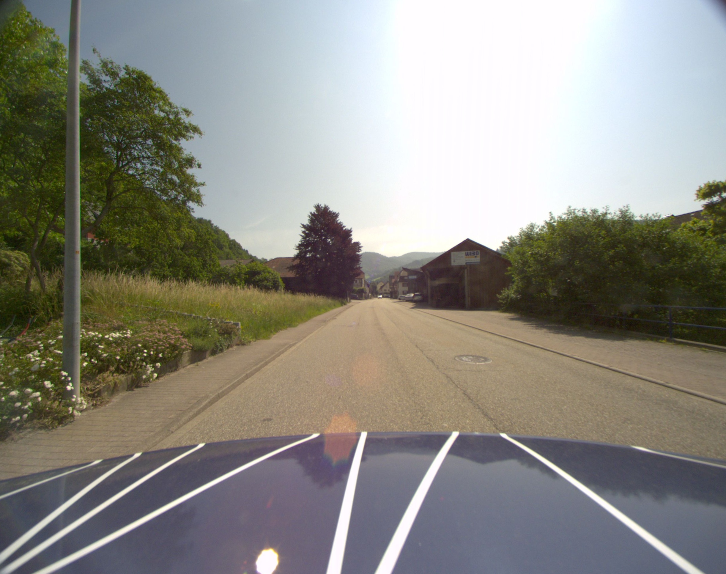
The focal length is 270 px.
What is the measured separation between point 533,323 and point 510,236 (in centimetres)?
1885

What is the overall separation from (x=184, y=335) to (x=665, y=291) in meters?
17.5

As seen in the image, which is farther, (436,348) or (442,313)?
(442,313)

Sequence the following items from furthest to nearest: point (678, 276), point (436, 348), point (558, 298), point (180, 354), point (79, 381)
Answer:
point (558, 298) → point (678, 276) → point (436, 348) → point (180, 354) → point (79, 381)

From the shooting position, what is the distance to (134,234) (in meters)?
10.3

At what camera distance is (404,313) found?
21.7m

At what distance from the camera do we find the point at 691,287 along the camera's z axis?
12.0m

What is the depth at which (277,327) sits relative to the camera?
1118 centimetres

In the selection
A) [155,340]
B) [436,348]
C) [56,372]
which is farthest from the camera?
[436,348]

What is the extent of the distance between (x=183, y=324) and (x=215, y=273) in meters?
20.0

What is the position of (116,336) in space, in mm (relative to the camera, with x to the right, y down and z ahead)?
(-5236, 1058, 5730)

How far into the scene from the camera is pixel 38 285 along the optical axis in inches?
298

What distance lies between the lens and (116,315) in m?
6.70

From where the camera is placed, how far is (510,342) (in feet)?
29.5

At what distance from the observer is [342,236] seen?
126ft

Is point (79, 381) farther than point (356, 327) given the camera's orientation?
No

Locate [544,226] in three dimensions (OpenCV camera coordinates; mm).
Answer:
(12603, -4146, 18894)

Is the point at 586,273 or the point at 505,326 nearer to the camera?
the point at 586,273

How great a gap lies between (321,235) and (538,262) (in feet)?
93.9

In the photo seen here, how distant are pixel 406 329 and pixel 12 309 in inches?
485

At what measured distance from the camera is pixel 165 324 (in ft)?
23.6

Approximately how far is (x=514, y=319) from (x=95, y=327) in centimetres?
1976

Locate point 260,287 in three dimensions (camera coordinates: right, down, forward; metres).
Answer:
(-14.74, 0.18, 38.88)
